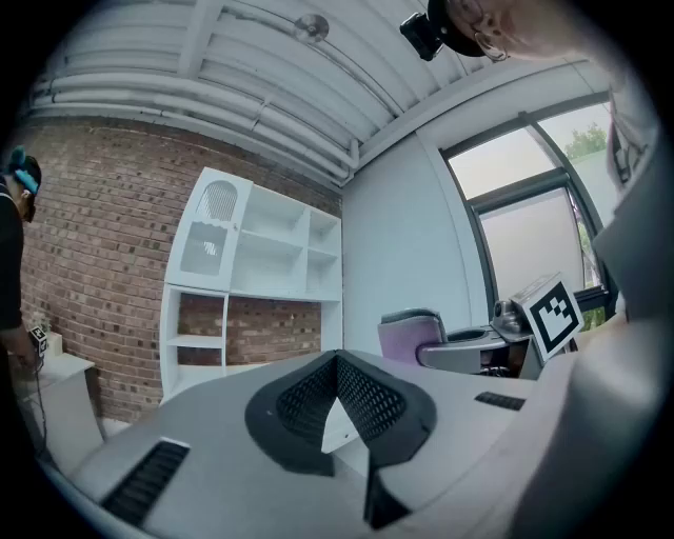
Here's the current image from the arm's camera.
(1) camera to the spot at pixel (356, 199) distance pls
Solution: 62.5in
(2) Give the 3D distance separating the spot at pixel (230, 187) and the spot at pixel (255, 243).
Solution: 14.1in
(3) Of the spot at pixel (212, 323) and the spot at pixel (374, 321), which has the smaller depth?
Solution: The spot at pixel (212, 323)
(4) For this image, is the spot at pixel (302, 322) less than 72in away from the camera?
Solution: Yes
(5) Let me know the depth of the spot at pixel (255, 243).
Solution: 35.8in
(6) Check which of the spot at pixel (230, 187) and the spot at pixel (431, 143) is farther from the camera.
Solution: The spot at pixel (431, 143)
